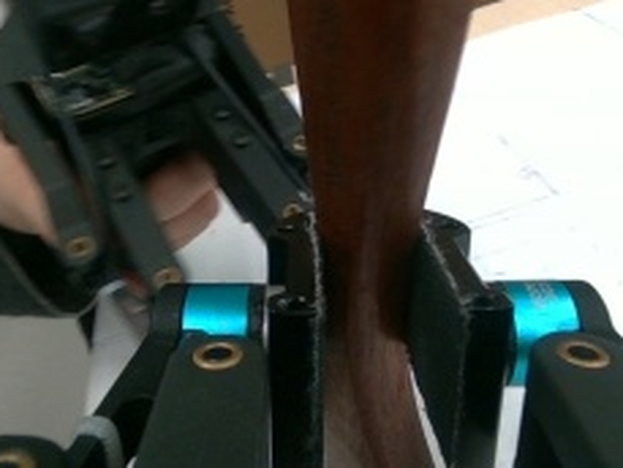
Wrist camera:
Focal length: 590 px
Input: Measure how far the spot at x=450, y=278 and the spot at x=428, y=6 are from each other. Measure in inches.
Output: About 1.3 inches.
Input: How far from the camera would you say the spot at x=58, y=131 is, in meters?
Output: About 0.168 meters.
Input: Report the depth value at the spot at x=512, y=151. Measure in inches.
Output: About 13.4 inches.
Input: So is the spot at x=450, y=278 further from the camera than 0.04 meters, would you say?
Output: Yep.
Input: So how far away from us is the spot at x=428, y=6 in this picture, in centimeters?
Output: About 6.8 centimeters.
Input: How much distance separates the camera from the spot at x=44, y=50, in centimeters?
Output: About 15.7 centimeters.
